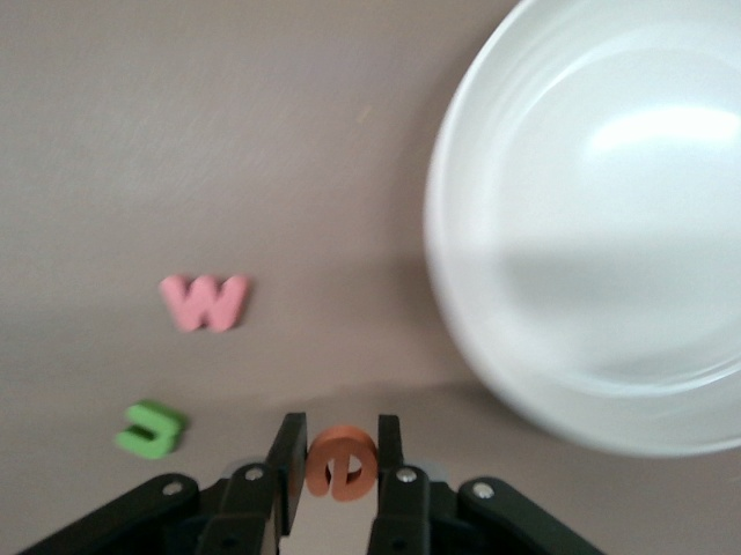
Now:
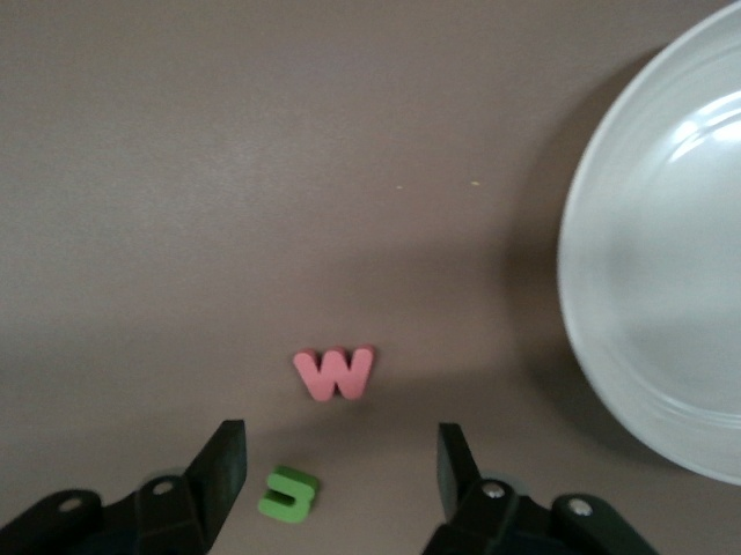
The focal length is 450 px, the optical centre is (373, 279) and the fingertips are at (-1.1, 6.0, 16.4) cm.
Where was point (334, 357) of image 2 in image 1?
[204, 285]
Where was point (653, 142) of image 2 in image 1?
[536, 92]
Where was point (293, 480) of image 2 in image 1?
[156, 414]
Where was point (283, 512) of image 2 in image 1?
[140, 447]
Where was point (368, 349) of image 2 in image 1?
[241, 280]
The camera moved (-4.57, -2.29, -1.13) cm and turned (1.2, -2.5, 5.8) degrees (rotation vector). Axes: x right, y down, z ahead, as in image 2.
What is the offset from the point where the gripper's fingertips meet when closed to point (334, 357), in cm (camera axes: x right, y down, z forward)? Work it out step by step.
Same point in image 1: (204, 285)
Lens distortion: small
Without the rotation = (204, 285) rotated by (-1.2, 2.5, -5.8) degrees = (228, 310)
Disparity in x = 228 − 334 = -106 px
Pixels from centre = 228 − 373 = -145 px
Depth = (focal length × move right − pixels from centre × move ahead) / disparity = (450 × (-4.57) − (-145) × (-1.13)) / (-106) = (-2056.5 − 163.85) / (-106) = -2220.35 / (-106) = 20.9 cm
Right of the camera = (x − centre x) × depth / focal length = (334 − 373) × 20.9 / 450 = -1.8 cm
Down from the camera = (y − centre y) × depth / focal length = (357 − 279) × 20.9 / 450 = 3.6 cm
From the fingertips = (right, down, depth) − fingertips = (-1.8, 3.6, 20.9) − (-1.1, 6.0, 16.4) = (-0.7, -2.4, 4.5) cm
Between the fingers? no
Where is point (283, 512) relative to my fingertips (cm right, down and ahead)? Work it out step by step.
Same point in image 1: (140, 447)
Lens distortion: small
Without the rotation = (140, 447) rotated by (-1.2, 2.5, -5.8) degrees = (181, 476)
Disparity in x = 181 − 283 = -102 px
Pixels from centre = 181 − 373 = -192 px
Depth = (focal length × move right − pixels from centre × move ahead) / disparity = (450 × (-4.57) − (-192) × (-1.13)) / (-102) = (-2056.5 − 216.96) / (-102) = -2273.46 / (-102) = 22.3 cm
Right of the camera ≈ -4.6 cm
Down from the camera ≈ 11.7 cm
From the fingertips = (right, down, depth) − fingertips = (-4.6, 11.7, 22.3) − (-1.1, 6.0, 16.4) = (-3.5, 5.7, 5.9) cm
Between the fingers? no
